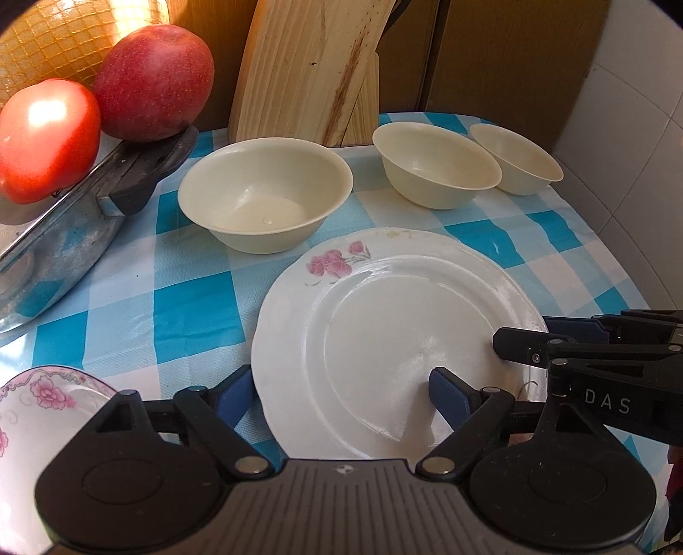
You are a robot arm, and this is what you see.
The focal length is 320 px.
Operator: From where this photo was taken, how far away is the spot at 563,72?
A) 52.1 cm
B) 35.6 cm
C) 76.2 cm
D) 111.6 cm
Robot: B
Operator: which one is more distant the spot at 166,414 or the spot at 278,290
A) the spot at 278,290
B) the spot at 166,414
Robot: A
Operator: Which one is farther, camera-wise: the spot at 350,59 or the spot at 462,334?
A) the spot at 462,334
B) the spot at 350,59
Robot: B
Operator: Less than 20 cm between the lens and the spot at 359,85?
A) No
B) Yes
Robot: A
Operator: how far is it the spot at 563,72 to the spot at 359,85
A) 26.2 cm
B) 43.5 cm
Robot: B
